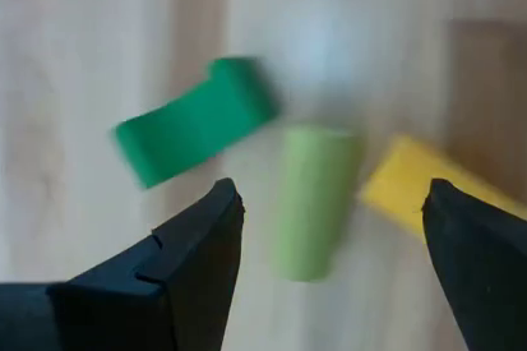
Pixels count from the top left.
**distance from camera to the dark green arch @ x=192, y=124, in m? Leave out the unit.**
0.171

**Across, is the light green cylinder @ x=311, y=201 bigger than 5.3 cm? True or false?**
False.

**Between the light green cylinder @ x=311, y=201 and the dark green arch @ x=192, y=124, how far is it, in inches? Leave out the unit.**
2.3

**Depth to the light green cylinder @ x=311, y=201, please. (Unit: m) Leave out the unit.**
0.153

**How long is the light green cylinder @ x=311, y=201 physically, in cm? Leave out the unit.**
6.1

